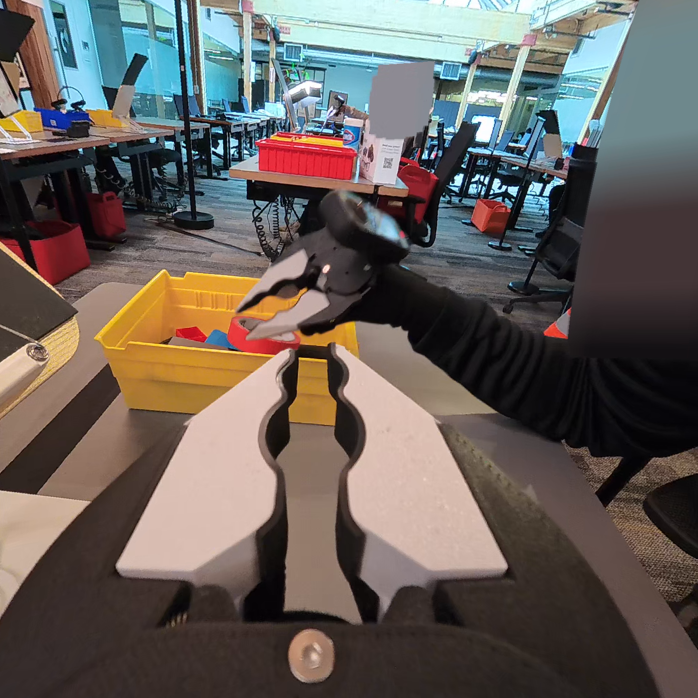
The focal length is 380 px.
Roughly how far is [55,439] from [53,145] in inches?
93.41

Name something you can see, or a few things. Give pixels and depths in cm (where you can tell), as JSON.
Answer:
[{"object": "red tape roll", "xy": [242, 338]}, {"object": "yellow bin", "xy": [174, 378], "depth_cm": 40.8}, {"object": "black sleeve", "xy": [525, 368], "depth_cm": 43.8}]

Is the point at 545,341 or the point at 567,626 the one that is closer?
the point at 567,626

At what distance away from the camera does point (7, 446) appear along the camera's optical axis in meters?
0.360

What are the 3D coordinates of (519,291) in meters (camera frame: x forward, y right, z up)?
(3.282, 1.347, 0.415)

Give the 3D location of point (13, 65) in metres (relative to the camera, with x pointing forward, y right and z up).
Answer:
(1.967, -1.709, 1.412)

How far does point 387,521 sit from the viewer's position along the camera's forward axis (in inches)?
2.70

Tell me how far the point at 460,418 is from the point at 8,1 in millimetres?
4862

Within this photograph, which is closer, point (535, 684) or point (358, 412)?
point (535, 684)

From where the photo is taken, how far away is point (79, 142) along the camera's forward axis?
2221mm

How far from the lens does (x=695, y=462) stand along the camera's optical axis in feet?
5.624

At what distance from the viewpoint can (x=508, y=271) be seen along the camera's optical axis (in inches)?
147.80

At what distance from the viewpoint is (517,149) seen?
18.182ft

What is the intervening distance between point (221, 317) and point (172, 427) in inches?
8.46

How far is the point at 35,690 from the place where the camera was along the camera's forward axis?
41 mm

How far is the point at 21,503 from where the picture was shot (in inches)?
12.00

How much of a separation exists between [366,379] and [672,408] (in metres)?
0.383

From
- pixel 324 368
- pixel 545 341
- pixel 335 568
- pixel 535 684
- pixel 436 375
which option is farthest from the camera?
pixel 436 375
